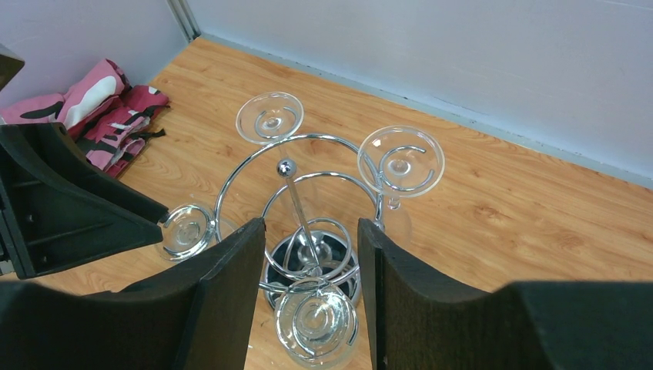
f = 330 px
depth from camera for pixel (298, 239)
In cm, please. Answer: About 51 centimetres.
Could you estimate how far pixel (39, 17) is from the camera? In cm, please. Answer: Somewhere near 57 centimetres.
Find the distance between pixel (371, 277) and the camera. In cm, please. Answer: Looks like 11 centimetres.
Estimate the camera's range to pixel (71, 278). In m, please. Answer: It's roughly 0.52 metres from the lens.
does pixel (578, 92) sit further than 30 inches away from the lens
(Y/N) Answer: N
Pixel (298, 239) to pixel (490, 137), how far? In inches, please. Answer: About 15 inches.
